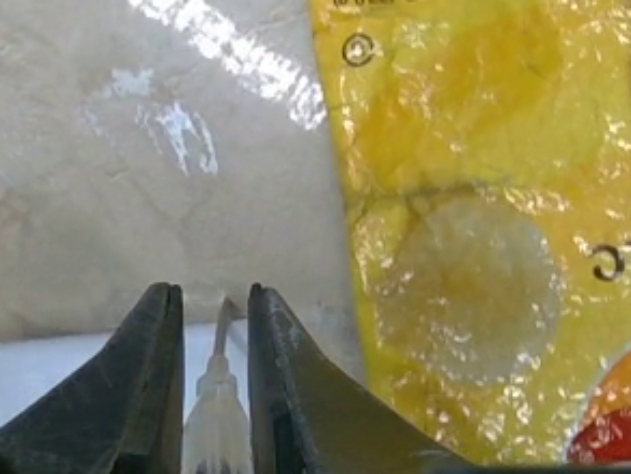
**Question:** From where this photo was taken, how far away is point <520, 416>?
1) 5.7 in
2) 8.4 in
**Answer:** 2) 8.4 in

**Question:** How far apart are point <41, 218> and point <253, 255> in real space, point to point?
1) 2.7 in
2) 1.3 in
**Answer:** 1) 2.7 in

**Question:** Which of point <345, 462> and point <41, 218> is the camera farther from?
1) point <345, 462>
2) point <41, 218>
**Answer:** 2) point <41, 218>

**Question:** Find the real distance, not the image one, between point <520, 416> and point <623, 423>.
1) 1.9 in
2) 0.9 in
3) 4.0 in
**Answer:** 2) 0.9 in

